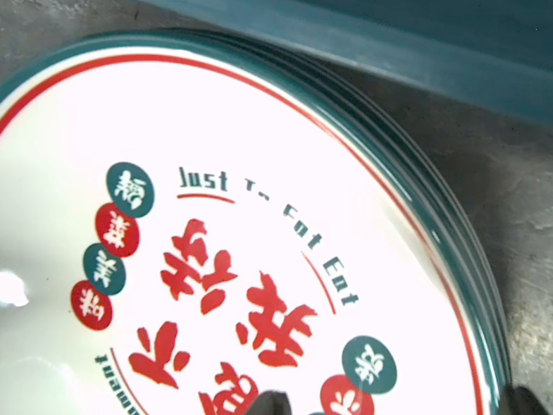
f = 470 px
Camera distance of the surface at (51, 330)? 8.3 in
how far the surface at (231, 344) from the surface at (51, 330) 3.0 in
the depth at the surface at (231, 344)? 6.9 in
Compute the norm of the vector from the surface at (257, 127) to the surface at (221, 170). 0.9 in
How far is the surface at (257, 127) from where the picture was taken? 5.3 in
